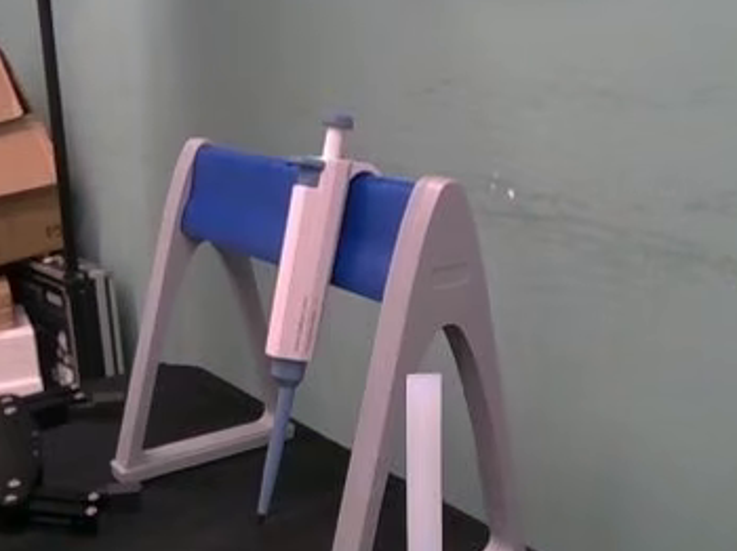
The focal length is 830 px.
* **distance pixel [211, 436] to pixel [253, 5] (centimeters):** 72.2
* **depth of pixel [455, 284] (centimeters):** 45.6
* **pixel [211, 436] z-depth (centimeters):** 72.6
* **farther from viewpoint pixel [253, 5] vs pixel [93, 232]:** pixel [93, 232]
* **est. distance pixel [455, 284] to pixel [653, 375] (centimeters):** 40.7
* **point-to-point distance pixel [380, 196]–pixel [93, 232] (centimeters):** 150.9
